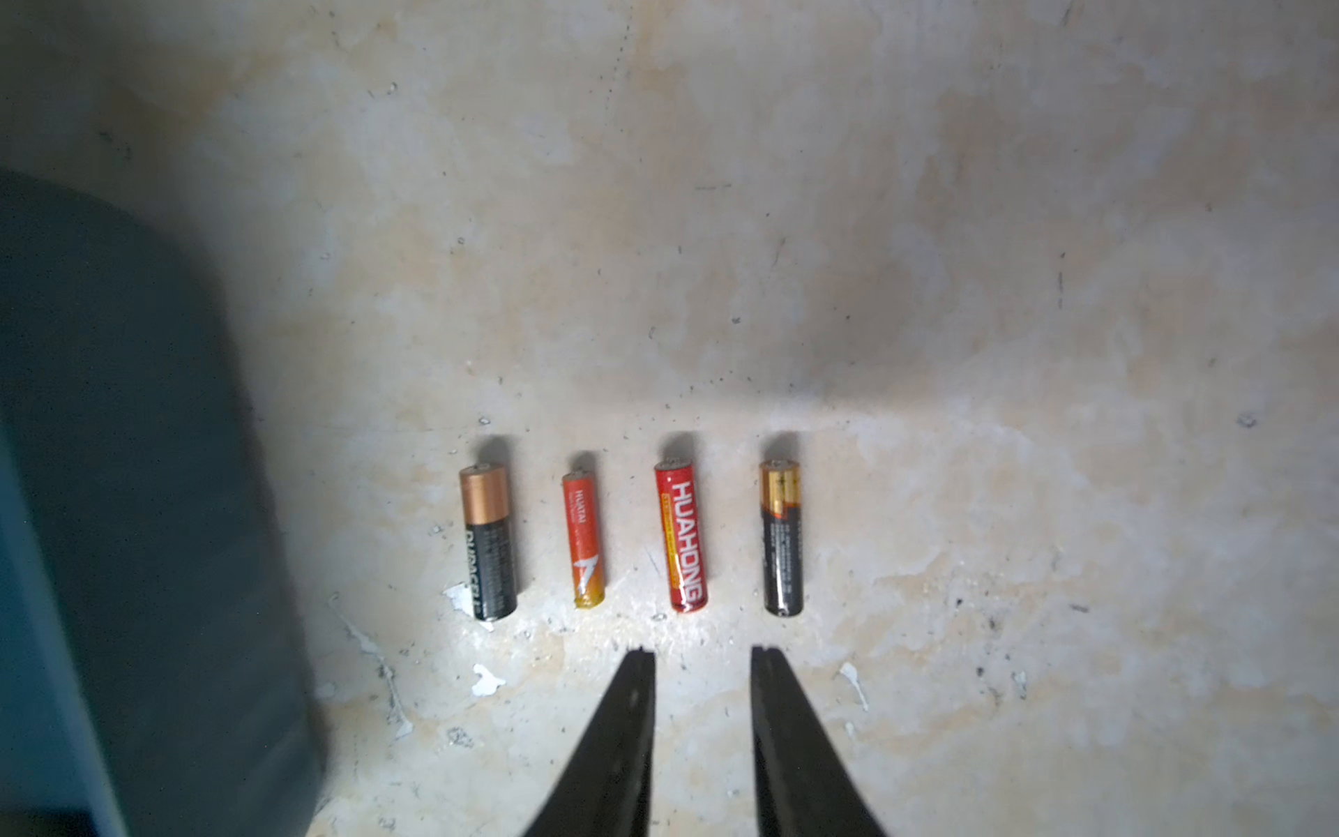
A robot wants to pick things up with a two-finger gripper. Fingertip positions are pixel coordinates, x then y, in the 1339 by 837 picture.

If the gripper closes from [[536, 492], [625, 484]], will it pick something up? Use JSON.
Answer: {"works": true}

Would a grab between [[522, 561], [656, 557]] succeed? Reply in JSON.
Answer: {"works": false, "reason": "blocked"}

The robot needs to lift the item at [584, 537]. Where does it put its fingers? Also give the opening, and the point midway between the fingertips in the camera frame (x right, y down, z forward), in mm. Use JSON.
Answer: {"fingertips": [[541, 539], [633, 531]], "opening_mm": 32, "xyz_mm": [-32, 40, 164]}

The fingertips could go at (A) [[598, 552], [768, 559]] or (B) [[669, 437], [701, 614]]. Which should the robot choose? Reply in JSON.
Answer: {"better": "B", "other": "blocked"}

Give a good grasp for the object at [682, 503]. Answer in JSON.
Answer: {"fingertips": [[631, 535], [729, 522]]}

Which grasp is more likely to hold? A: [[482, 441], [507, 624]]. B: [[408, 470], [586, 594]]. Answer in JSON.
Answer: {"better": "A", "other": "blocked"}

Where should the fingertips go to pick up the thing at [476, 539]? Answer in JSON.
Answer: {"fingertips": [[446, 537], [547, 533]]}

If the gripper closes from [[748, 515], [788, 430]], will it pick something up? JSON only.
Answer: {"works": false, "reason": "finger_hits_object"}

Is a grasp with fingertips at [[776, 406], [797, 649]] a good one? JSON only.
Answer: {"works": true}

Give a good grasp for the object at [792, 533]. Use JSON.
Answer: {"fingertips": [[727, 537], [825, 529]]}

